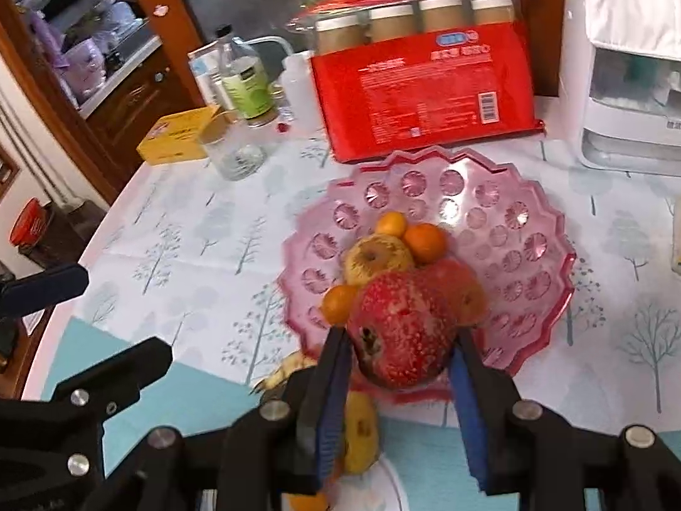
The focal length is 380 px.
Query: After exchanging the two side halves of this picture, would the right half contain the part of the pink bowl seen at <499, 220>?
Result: no
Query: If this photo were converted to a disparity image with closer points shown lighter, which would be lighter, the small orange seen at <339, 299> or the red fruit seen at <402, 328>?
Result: the red fruit
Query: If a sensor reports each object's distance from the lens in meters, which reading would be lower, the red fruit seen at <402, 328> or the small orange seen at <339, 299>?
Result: the red fruit
